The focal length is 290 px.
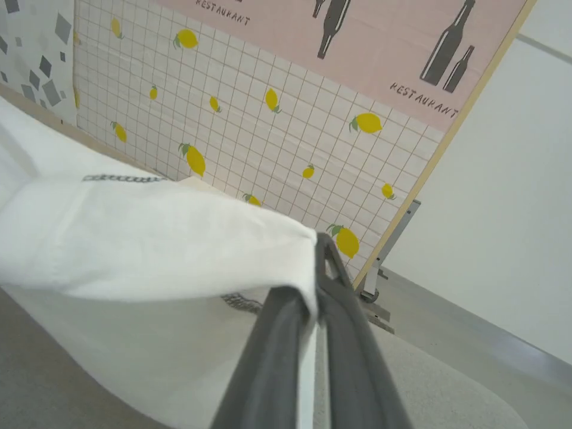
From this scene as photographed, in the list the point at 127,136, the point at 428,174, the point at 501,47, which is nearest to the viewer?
the point at 501,47

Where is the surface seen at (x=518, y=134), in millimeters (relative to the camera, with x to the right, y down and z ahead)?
(652, -225, 776)

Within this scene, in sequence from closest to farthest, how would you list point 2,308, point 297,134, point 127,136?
point 2,308 < point 297,134 < point 127,136

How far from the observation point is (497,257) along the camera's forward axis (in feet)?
2.993

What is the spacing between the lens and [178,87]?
0.937 m

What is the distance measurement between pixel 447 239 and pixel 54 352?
1.021 meters

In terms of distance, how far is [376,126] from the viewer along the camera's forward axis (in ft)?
2.471

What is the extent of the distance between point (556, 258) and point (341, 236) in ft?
2.199

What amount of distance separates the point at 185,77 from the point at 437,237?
38.03 inches

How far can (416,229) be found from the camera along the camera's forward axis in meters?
0.985

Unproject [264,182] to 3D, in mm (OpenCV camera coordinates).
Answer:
(-67, -104, 946)

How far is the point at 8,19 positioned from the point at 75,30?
37.7 cm

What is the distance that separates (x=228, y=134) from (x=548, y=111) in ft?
2.984

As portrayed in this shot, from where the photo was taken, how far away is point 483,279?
3.145 ft

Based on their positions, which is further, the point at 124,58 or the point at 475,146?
the point at 124,58

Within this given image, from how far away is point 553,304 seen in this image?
89.5 centimetres

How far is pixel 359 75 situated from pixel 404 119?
159mm

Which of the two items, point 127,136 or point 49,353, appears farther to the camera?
point 127,136

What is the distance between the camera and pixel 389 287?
1.111 metres

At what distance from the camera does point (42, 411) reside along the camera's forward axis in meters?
0.232

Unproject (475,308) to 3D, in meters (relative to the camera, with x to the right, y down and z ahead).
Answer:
(0.679, 0.337, 1.007)

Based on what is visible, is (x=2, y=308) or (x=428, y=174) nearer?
(x=2, y=308)

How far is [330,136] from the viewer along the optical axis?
0.808 metres
